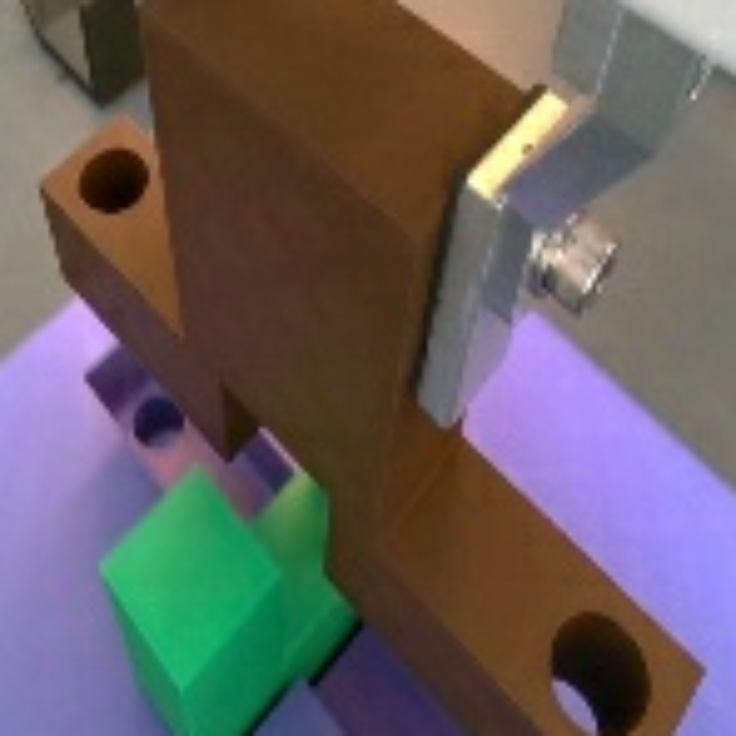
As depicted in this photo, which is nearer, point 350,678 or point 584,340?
point 350,678

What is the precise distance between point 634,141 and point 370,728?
0.563ft

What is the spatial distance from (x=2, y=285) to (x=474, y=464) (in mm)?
248

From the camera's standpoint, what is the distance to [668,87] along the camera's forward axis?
9.5cm

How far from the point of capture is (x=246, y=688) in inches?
7.42

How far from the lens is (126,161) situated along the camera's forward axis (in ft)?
0.73

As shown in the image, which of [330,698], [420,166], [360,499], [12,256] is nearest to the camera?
[420,166]

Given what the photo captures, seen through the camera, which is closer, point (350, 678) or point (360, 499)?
point (360, 499)

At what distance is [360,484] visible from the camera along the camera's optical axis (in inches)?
6.33

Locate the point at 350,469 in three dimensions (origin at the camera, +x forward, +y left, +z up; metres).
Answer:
(0.161, 0.004, -0.016)

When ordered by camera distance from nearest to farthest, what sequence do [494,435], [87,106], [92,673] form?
[92,673]
[494,435]
[87,106]

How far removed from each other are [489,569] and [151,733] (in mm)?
101

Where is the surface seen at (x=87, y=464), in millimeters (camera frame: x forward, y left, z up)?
(241, 90, -23)

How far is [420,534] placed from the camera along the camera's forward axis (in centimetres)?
17.4

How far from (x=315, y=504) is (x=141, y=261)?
7.3cm

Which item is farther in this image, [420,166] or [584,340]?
[584,340]

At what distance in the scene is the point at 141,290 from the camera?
198mm

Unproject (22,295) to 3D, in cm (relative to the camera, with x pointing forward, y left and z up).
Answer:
(33.6, 15.6, 2.5)

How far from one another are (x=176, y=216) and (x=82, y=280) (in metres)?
0.08

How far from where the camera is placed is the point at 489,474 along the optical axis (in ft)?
0.60

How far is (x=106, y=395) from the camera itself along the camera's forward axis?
0.891 ft

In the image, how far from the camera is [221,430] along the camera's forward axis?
20.4 cm
